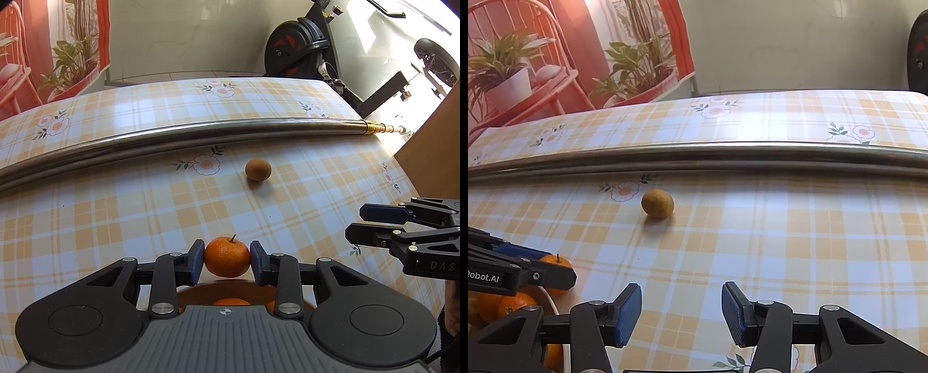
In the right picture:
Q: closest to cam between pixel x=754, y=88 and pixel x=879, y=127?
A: Pixel x=879, y=127.
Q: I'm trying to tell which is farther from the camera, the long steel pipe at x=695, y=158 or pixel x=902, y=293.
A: The long steel pipe at x=695, y=158.
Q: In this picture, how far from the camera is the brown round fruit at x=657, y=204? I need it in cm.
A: 26.1 cm.
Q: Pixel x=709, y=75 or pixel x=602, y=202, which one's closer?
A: Pixel x=602, y=202.
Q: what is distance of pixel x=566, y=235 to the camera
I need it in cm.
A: 28.2 cm.
